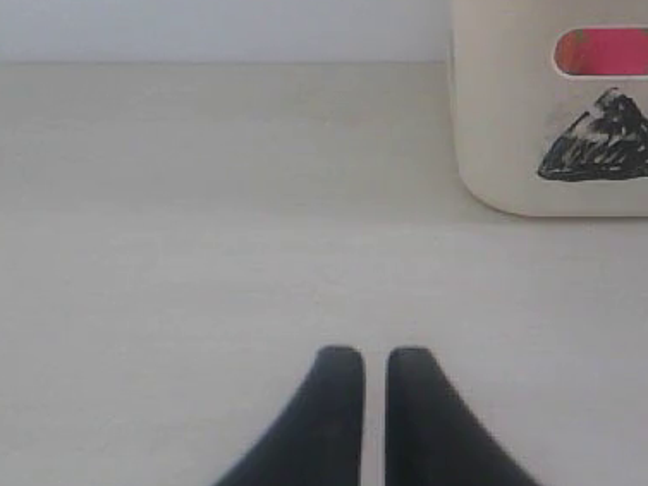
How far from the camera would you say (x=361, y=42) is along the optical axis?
2.212 feet

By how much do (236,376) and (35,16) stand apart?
41.1 cm

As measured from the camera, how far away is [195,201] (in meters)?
0.532

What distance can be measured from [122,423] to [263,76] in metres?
0.367

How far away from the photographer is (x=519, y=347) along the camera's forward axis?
0.405 metres

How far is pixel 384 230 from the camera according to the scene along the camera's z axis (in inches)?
19.36

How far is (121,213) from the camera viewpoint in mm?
526

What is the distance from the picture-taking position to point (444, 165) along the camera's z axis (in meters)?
0.549

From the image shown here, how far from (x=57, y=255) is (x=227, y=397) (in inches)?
6.32

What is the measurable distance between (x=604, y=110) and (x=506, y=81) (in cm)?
5.3

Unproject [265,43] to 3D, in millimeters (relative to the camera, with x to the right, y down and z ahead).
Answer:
(-47, -161, 682)

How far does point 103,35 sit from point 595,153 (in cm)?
41.7

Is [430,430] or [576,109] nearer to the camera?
[430,430]

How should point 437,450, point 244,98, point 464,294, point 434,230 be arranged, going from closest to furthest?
point 437,450, point 464,294, point 434,230, point 244,98

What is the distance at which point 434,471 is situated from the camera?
0.082 metres

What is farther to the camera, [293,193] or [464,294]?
[293,193]

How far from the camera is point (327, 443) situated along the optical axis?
8.8cm

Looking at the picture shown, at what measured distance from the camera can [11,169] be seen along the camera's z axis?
58.0cm

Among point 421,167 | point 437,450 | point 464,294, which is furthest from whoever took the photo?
point 421,167

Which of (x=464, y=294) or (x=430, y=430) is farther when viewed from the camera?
(x=464, y=294)

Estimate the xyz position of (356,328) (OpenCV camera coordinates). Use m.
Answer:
(0.016, 0.043, 0.424)

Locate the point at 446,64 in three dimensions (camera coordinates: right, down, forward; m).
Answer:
(0.099, -0.146, 0.679)

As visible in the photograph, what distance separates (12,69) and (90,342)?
14.70 inches
